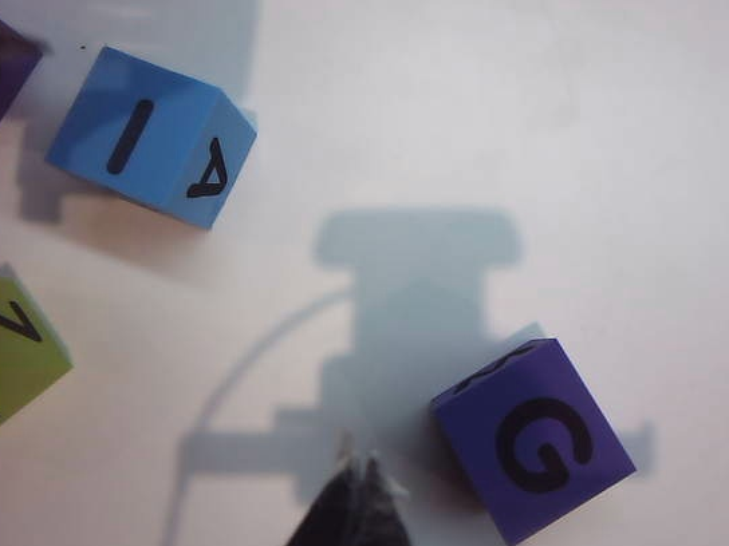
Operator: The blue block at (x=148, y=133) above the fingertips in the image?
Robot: Yes
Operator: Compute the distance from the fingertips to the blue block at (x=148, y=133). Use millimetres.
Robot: 178 mm
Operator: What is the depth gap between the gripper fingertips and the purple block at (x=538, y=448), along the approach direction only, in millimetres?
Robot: 77 mm
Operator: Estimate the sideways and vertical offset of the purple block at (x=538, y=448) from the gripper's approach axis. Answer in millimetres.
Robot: Right by 48 mm / down by 89 mm
